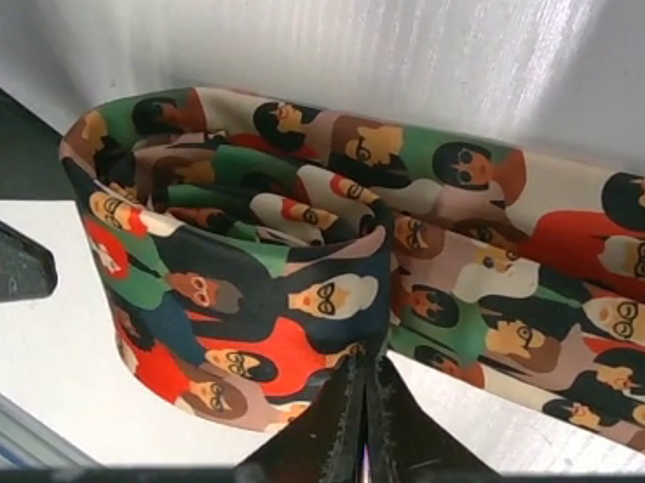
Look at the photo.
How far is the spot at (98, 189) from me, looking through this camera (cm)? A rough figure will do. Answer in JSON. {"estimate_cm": 16}
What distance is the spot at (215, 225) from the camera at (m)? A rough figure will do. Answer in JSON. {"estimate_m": 0.17}
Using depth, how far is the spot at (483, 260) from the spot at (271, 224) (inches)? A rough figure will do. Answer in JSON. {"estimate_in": 2}
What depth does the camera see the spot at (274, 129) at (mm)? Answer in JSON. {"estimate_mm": 181}
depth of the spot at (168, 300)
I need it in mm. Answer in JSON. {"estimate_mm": 160}
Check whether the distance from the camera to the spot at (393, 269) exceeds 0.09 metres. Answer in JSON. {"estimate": true}
